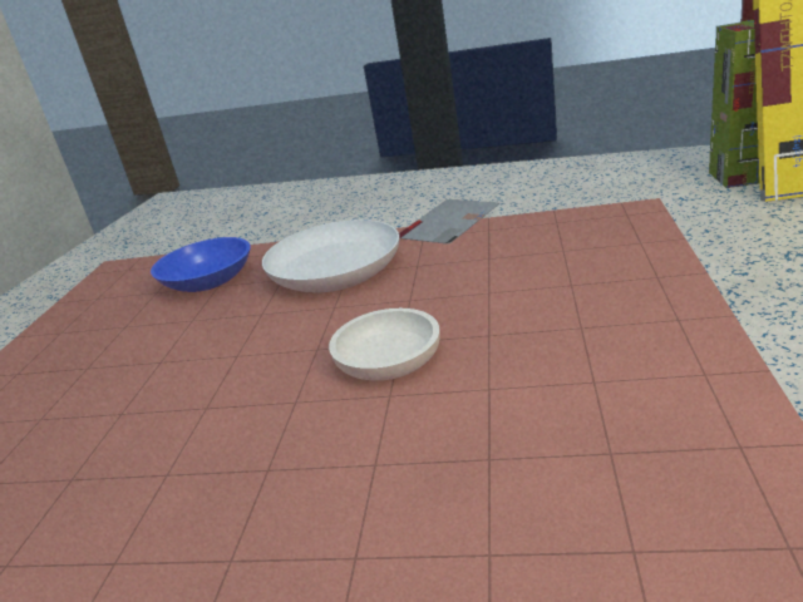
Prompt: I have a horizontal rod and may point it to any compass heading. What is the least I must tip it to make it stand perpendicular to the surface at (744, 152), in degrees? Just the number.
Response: 0

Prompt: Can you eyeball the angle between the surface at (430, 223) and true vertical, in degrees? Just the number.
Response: 90

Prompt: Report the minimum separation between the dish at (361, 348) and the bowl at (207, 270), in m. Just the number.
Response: 0.141

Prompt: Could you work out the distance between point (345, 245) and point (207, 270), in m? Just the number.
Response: 0.115

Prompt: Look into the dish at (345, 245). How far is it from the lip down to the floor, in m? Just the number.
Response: 0.015

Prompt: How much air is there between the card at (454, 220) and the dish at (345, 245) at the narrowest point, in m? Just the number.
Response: 0.019

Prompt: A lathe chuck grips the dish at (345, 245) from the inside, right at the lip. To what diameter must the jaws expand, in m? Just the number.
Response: 0.102

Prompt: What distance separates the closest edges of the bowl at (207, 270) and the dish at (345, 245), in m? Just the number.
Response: 0.015

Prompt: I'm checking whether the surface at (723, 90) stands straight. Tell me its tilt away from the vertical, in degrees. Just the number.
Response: 0

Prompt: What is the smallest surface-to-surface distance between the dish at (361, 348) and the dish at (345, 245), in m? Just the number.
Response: 0.056

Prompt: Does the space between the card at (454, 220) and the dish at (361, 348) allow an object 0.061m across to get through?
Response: yes

